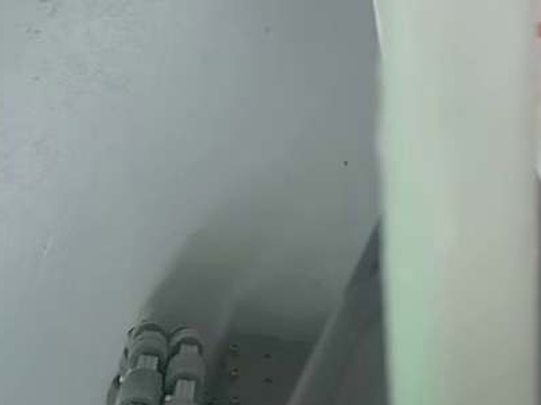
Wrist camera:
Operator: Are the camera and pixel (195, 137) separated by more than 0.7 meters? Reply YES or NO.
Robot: NO.
